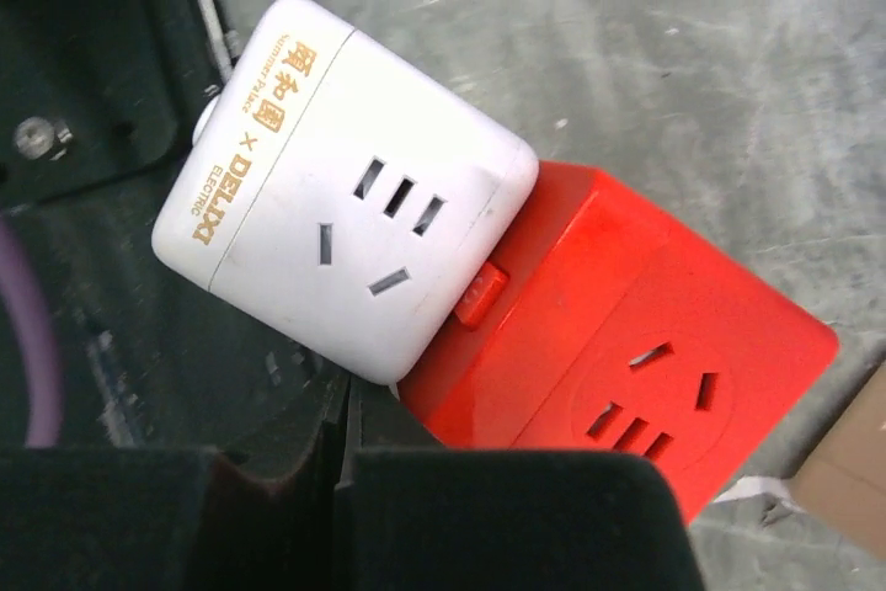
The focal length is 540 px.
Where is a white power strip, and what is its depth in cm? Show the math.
Location: (355, 185)
Endpoints: (206, 112), (471, 280)
Size in pixels = √((471 − 206)² + (280 − 112)²) = 314 px
True size ≈ 5.7 cm
Depth = focal length × true size / size in pixels = 540 × 5.7 / 314 = 9.8 cm
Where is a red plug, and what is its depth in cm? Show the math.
Location: (619, 345)
Endpoints: (477, 277), (750, 453)
Size in pixels = √((750 − 477)² + (453 − 277)²) = 325 px
True size ≈ 6.2 cm
Depth = focal length × true size / size in pixels = 540 × 6.2 / 325 = 10.3 cm
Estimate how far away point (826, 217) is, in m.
0.146
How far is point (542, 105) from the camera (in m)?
0.146
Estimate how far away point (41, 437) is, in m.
0.172
